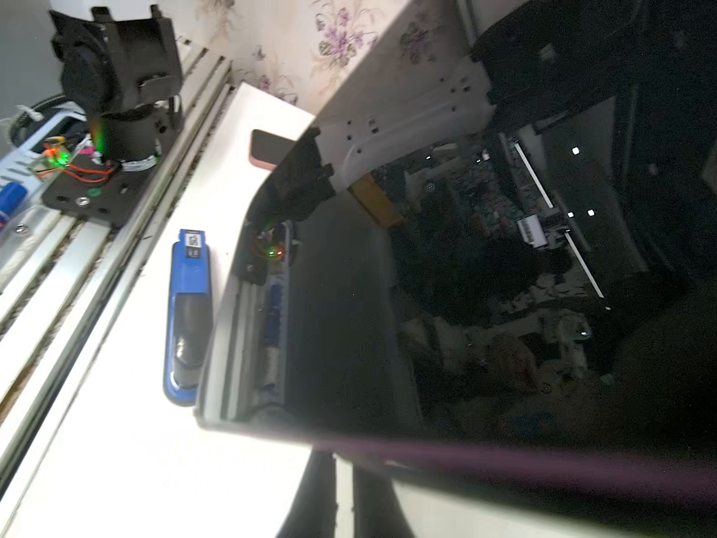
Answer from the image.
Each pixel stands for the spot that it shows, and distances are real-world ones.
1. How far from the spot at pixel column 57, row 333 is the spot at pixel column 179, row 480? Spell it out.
six inches
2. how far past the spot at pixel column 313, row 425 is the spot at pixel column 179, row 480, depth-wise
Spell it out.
three inches
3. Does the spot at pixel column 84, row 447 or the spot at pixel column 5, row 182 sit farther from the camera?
the spot at pixel column 5, row 182
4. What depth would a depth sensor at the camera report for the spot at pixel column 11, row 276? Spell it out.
nine inches
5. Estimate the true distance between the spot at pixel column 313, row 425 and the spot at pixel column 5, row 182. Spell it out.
fourteen inches
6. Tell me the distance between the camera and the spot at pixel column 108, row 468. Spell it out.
eight inches
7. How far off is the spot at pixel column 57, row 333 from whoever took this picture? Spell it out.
nine inches
